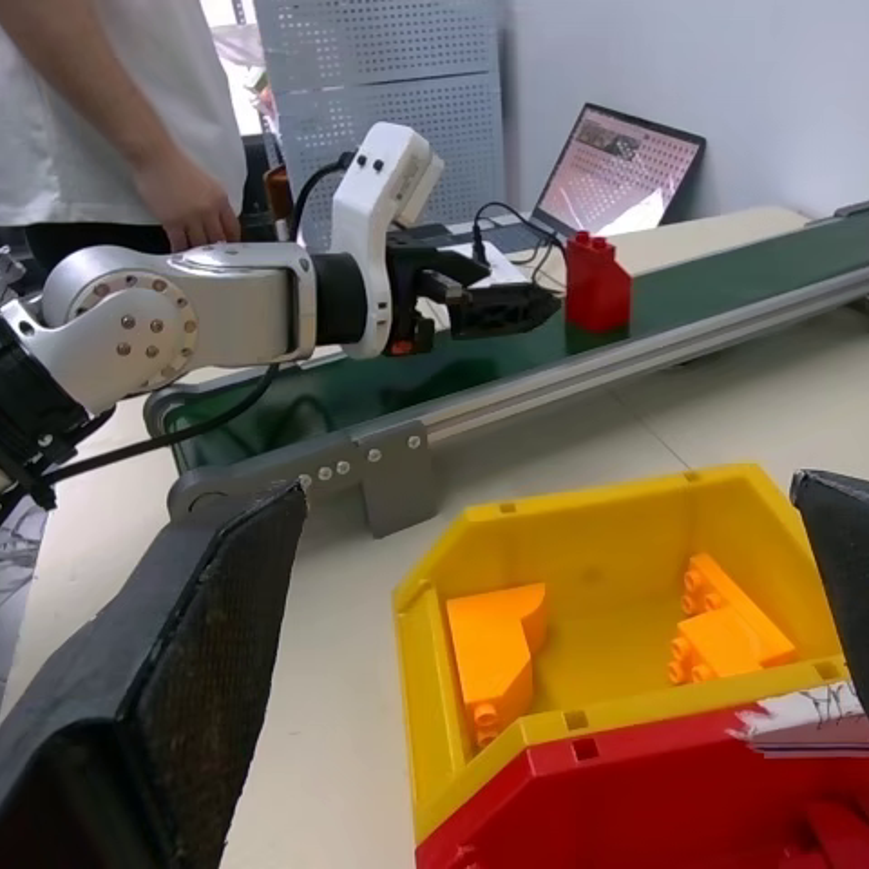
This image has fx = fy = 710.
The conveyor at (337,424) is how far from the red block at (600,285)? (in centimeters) About 19.1 centimetres.
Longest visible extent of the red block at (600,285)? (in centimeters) About 6.0 centimetres.
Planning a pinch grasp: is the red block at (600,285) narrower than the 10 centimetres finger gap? Yes.
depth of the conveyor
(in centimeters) About 39.6 centimetres.
